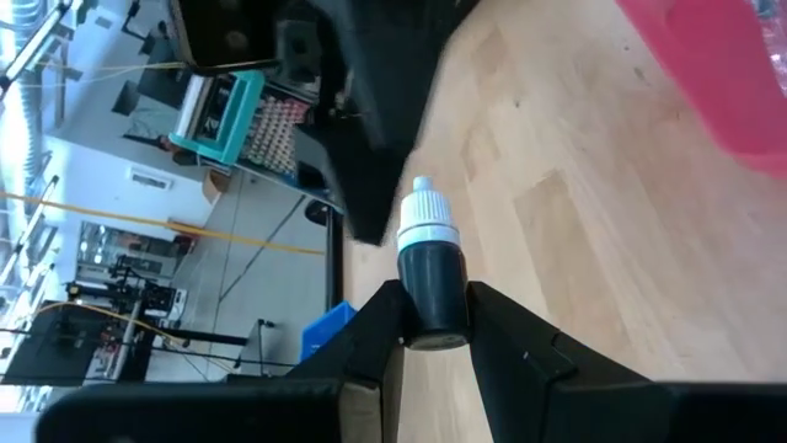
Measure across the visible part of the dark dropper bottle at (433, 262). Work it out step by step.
Physical size ≈ 1.8 cm
Edge pixels: (397, 267), (464, 259)
Size in the image = √((464 - 397)² + (267 - 259)²) = 67 px
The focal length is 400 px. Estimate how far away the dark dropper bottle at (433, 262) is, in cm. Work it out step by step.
Depth = focal length × physical size / size in the image = 400 × 1.8 / 67 = 10.7 cm
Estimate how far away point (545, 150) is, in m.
0.34
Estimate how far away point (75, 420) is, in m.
0.04
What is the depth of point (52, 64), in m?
4.06
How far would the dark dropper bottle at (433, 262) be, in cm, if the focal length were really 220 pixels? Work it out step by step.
Depth = focal length × physical size / size in the image = 220 × 1.8 / 67 = 5.9 cm
